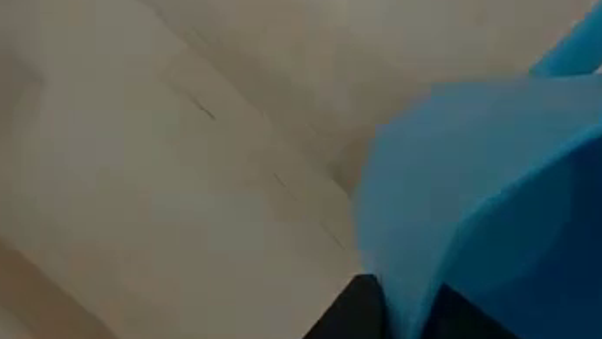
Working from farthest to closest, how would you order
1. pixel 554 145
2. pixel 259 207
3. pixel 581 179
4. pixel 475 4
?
pixel 259 207, pixel 475 4, pixel 581 179, pixel 554 145

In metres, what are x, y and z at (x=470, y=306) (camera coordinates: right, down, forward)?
(0.026, 0.021, 0.085)

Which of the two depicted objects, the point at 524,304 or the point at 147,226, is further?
the point at 147,226

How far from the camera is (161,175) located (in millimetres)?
225

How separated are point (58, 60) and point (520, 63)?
173mm

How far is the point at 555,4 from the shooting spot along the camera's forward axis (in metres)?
0.188

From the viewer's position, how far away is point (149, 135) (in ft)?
0.735

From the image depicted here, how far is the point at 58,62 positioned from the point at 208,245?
3.59 inches

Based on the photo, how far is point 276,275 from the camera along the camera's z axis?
0.719 ft

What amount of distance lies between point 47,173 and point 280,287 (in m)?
0.104

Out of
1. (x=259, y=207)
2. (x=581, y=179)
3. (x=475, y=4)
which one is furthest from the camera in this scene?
(x=259, y=207)

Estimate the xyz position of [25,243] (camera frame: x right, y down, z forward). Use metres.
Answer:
(-0.113, 0.031, 0.241)

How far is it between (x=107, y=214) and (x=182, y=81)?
62 millimetres

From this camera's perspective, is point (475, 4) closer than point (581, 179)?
No

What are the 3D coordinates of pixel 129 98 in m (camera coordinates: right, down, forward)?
(-0.065, -0.027, 0.224)

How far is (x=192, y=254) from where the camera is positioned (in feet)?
0.740

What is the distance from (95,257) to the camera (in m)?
0.235

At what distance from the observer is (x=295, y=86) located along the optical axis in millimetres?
210

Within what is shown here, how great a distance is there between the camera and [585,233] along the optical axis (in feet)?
0.474

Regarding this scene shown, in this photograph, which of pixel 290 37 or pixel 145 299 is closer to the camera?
pixel 290 37

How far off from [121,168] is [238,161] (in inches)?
1.88

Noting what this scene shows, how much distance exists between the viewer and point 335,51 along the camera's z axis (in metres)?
0.206

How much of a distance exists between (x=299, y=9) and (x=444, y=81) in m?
0.058
